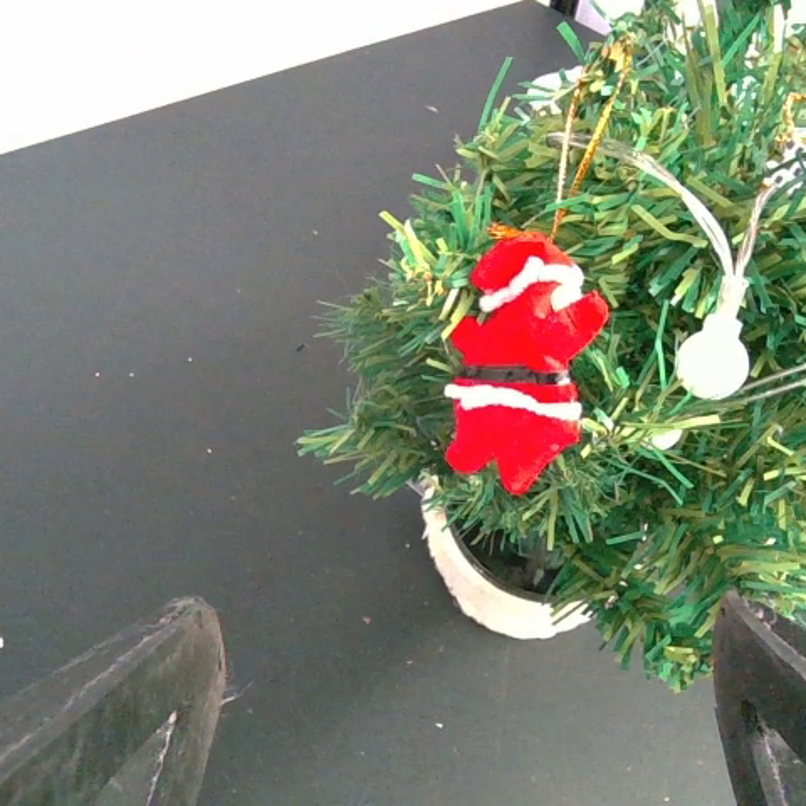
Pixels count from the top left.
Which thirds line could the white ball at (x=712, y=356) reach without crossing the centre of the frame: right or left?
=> right
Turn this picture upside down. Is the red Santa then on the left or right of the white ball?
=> right
